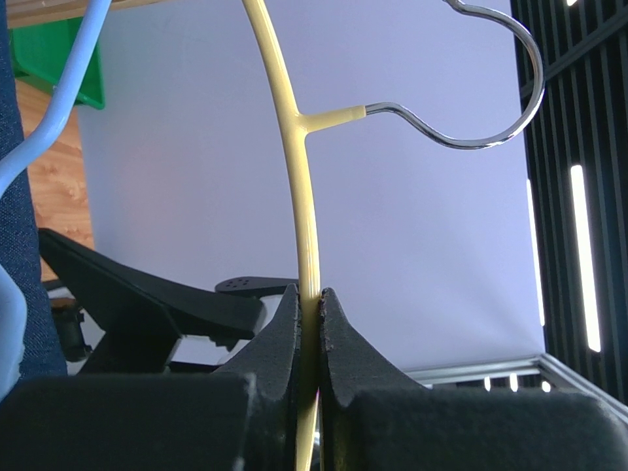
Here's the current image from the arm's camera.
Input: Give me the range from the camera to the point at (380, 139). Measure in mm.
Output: 894 millimeters.
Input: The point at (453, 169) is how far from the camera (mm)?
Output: 886 millimeters.
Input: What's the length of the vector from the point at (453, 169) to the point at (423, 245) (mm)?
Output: 170 millimeters.
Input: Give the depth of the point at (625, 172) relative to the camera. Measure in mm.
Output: 2190 millimeters.
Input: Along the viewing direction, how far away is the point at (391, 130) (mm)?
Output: 891 millimeters.
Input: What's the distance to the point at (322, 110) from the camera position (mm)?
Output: 899 millimeters.
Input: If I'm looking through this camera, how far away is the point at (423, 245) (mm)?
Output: 897 millimeters.
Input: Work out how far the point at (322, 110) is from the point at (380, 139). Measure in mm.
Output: 138 millimeters.
